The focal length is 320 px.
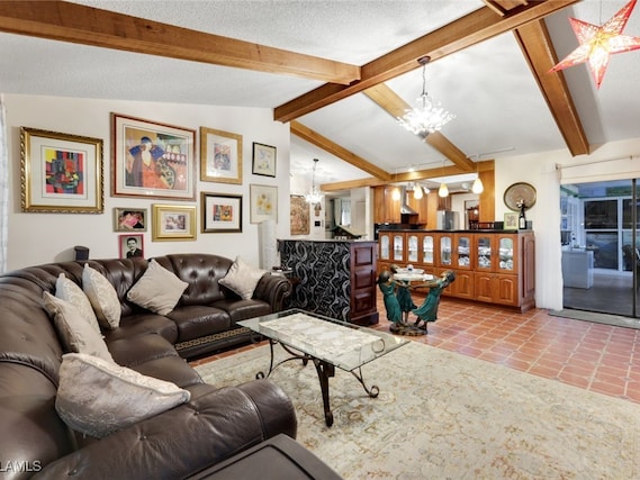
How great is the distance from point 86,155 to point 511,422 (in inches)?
177

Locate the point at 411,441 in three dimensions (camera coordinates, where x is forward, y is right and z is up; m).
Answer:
(1.92, 0.55, -1.22)

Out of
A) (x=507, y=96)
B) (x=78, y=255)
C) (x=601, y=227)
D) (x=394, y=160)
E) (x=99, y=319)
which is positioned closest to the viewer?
(x=99, y=319)

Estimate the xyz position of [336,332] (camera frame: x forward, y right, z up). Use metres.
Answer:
(2.51, 0.13, -0.72)

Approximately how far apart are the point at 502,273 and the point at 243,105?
185 inches

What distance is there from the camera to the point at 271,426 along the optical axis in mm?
1166

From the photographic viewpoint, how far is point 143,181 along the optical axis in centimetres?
379

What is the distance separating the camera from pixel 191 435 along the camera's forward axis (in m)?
0.99

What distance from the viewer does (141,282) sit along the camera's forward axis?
3215 millimetres

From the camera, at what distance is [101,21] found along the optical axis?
7.52 ft

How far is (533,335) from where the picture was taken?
12.7ft

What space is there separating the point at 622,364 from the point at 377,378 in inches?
95.2

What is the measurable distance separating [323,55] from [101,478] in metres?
3.57

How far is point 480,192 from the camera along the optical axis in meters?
5.66

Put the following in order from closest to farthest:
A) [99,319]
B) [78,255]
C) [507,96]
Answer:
[99,319]
[78,255]
[507,96]

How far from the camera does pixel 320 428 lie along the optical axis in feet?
6.74

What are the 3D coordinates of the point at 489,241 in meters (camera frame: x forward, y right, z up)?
(5.21, 2.79, -0.02)

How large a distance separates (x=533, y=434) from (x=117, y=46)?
395 centimetres

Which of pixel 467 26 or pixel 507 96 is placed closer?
pixel 467 26

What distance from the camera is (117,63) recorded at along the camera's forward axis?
2894mm

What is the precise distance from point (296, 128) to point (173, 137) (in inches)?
93.1

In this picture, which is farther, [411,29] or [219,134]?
[219,134]

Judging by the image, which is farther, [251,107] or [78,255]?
[251,107]
